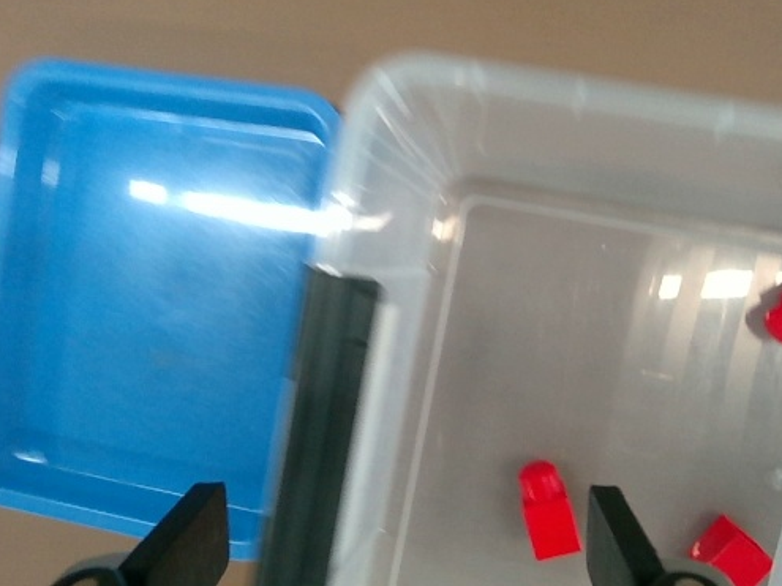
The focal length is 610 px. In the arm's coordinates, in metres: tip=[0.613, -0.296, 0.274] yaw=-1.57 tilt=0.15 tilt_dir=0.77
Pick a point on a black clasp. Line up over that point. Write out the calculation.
Black clasp: pixel (313, 474)
Going straight down, the gripper lands at: (471, 383)
Gap right in the picture ≈ -0.060 m
Gap up in the picture ≈ -0.018 m
Picture right, in the arm's axes = (cos(yaw), sin(yaw)) = (cos(-1.57), sin(-1.57)) = (0.001, -1.000)
Picture up, in the arm's axes = (-sin(yaw), cos(yaw)) = (1.000, 0.001)
Move = gap right · picture right + gap up · picture up = -0.060 · (0.001, -1.000) + (-0.018) · (1.000, 0.001) = (-0.018, 0.060) m
Target = tip + move = (0.613, -0.296) + (-0.018, 0.060) = (0.595, -0.236) m
Distance to move = √((-0.018)² + 0.060²) = 0.063 m
Lined up before the move (within 0.02 m)? 0.063 ≥ 0.02, so no
